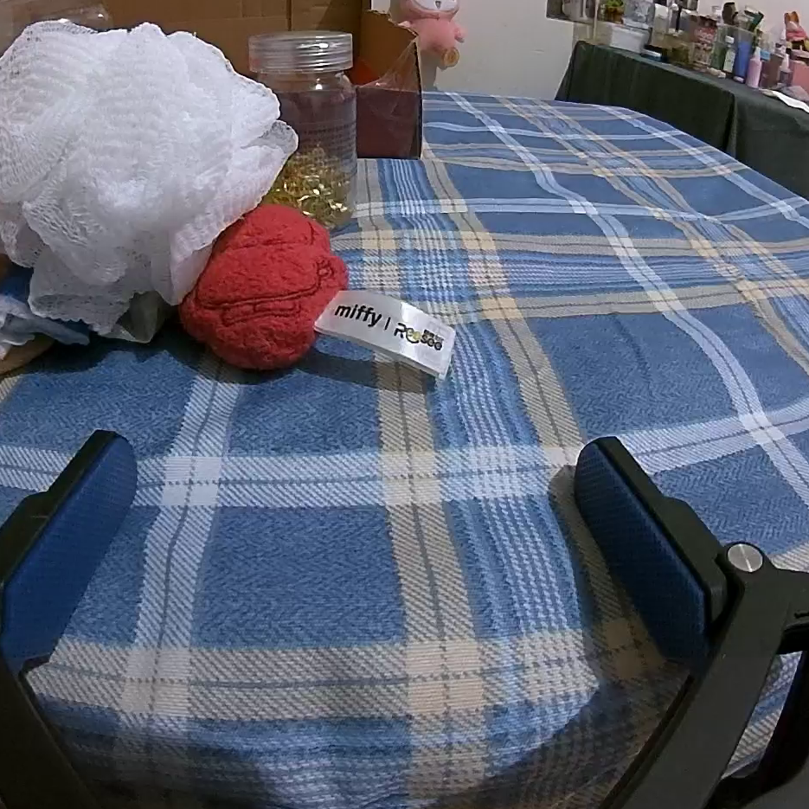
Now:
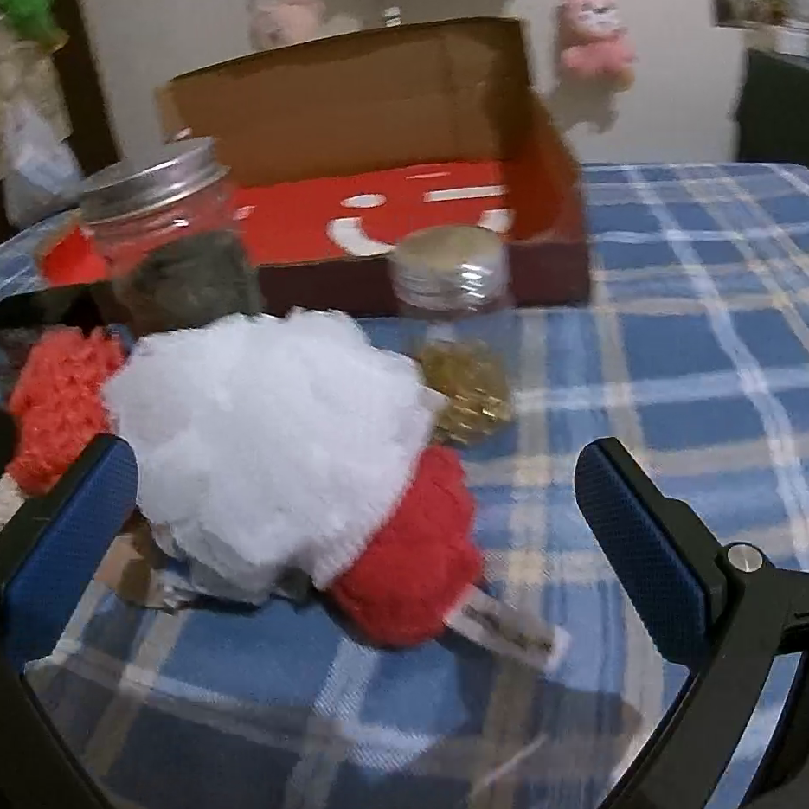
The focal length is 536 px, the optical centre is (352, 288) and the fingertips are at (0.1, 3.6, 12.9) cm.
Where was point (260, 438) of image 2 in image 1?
[135, 102]
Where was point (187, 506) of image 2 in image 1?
[49, 164]
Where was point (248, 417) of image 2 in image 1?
[125, 85]
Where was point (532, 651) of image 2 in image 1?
[420, 347]
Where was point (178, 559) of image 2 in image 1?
[20, 263]
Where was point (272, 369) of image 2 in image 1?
[153, 50]
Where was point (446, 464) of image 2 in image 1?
[296, 211]
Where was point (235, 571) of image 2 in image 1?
[89, 241]
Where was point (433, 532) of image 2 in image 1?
[294, 238]
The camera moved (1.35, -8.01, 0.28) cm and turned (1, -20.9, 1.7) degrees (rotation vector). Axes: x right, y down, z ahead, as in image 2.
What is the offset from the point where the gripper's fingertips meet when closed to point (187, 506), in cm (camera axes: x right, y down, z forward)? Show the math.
Same point in image 1: (49, 164)
Lens distortion: too large to triangulate
Depth by eye ≈ 12.4 cm
Right of the camera ≈ -4.2 cm
Down from the camera ≈ 5.6 cm
From the fingertips = (right, down, depth) − fingertips = (-4.2, 5.6, 12.4) − (0.1, 3.6, 12.9) = (-4.3, 2.0, -0.5) cm
Between the fingers? maybe
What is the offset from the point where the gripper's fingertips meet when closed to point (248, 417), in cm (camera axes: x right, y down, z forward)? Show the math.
Same point in image 1: (125, 85)
Lens distortion: too large to triangulate
Depth by eye ≈ 12.4 cm
Right of the camera = (x − centre x) × depth ÷ focal length = (248 − 352) × 12.4 ÷ 536 = -2.4 cm
Down from the camera = (y − centre y) × depth ÷ focal length = (417 − 288) × 12.4 ÷ 536 = 3.0 cm
From the fingertips = (right, down, depth) − fingertips = (-2.4, 3.0, 12.4) − (0.1, 3.6, 12.9) = (-2.5, -0.6, -0.5) cm
Between the fingers? maybe
